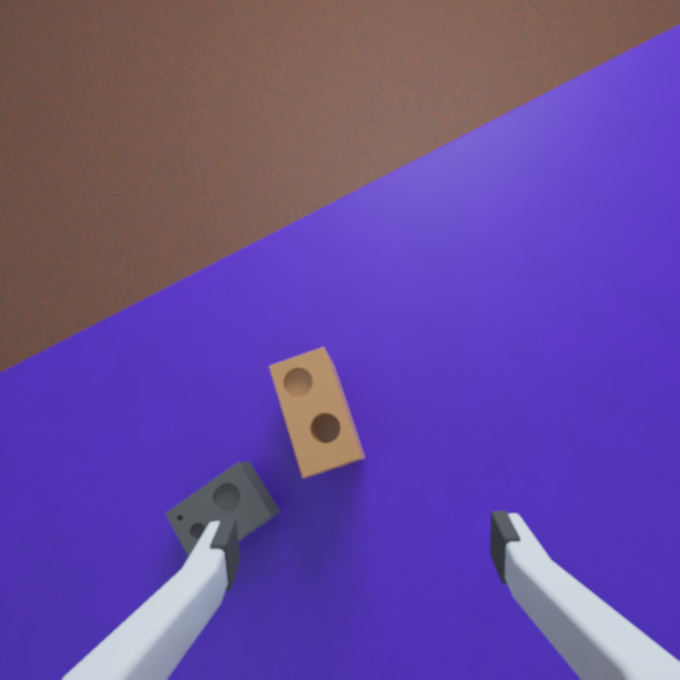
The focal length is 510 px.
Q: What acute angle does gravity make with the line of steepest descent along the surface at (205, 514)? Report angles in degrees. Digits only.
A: 90
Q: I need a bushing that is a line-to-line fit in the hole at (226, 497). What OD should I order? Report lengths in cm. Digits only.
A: 2.1
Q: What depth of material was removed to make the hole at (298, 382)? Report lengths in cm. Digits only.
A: 0.7
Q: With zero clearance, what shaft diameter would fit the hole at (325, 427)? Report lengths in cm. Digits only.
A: 2.1
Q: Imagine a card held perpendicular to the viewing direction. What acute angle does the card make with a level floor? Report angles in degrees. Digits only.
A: 14
